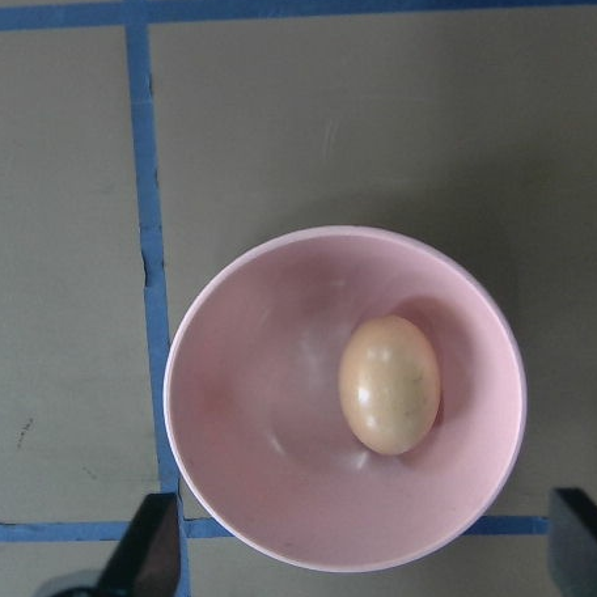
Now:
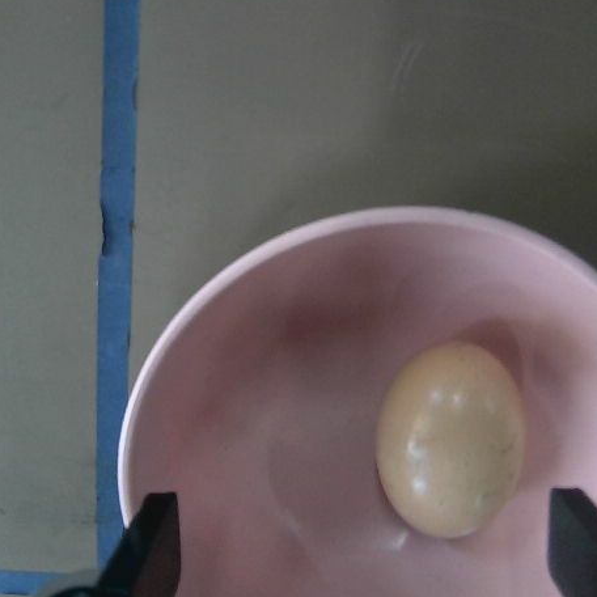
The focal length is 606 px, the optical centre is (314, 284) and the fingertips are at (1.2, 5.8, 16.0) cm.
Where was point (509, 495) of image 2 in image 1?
[432, 418]
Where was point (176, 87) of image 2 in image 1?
[183, 170]
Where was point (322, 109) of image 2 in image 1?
[279, 171]
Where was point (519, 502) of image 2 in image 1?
[449, 428]
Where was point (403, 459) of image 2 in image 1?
[355, 400]
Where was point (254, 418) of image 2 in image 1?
[258, 383]
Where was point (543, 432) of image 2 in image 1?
[460, 375]
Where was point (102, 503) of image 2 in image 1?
[162, 464]
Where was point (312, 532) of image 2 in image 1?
[303, 461]
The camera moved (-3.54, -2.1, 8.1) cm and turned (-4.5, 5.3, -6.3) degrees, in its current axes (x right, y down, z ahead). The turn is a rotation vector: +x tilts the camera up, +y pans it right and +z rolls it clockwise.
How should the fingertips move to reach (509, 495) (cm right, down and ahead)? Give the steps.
Match in image 1: (432, 418)
Lens distortion: small
With the camera's turn undone = (432, 418) rotated by (4.5, -5.3, 6.3) degrees = (361, 376)
Parallax in x = 361 - 509 = -148 px
Pixels from centre = 361 - 314 = 47 px
Depth = (focal length * move right - pixels from centre * move ahead) / parallax = (606 * (-3.54) - 47 * 8.1) / (-148) = (-2145.24 - 380.7) / (-148) = -2525.94 / (-148) = 17.1 cm
Right of the camera = (x - centre x) * depth / focal length = (509 - 314) * 17.1 / 606 = 5.5 cm
Down from the camera = (y - centre y) * depth / focal length = (495 - 284) * 17.1 / 606 = 6.0 cm
From the fingertips = (right, down, depth) - fingertips = (5.5, 6.0, 17.1) - (1.2, 5.8, 16.0) = (4.3, 0.2, 1.1) cm
Between the fingers? maybe
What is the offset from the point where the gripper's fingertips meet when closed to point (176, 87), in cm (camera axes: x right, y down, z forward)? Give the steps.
Match in image 1: (183, 170)
Lens distortion: small
With the camera's turn undone = (183, 170) rotated by (4.5, -5.3, 6.3) degrees = (137, 99)
Parallax in x = 137 - 176 = -39 px
Pixels from centre = 137 - 314 = -177 px
Depth = (focal length * move right - pixels from centre * move ahead) / parallax = (606 * (-3.54) - (-177) * 8.1) / (-39) = (-2145.24 - (-1433.7)) / (-39) = -711.54 / (-39) = 18.2 cm
Right of the camera = (x - centre x) * depth / focal length = (176 - 314) * 18.2 / 606 = -4.1 cm
Down from the camera = (y - centre y) * depth / focal length = (87 - 284) * 18.2 / 606 = -5.9 cm
From the fingertips = (right, down, depth) - fingertips = (-4.1, -5.9, 18.2) - (1.2, 5.8, 16.0) = (-5.3, -11.7, 2.2) cm
Between the fingers? no
